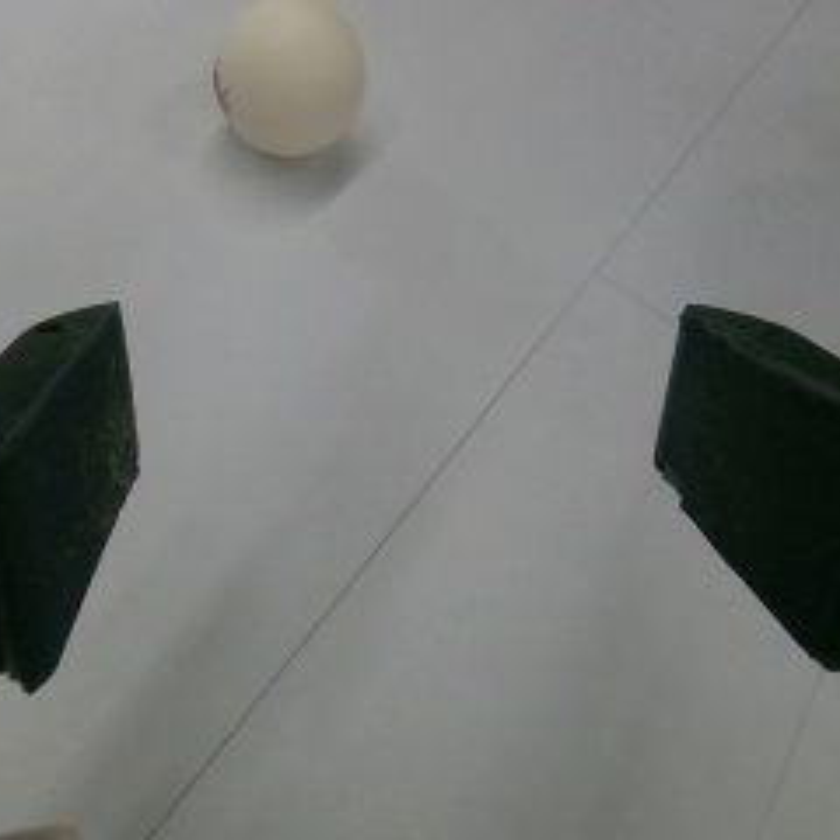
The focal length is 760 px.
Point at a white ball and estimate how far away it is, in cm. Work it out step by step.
Position in the image: (292, 64)
Opposite edges: (215, 78), (362, 78)
Span in pixels = 362 - 215 = 147 px
Actual span: about 3.7 cm
Distance = focal length * actual span / span in pixels = 760 * 3.7 / 147 = 19.1 cm
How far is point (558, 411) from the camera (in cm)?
18.7
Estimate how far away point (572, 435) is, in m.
0.185
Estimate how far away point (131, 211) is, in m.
0.197
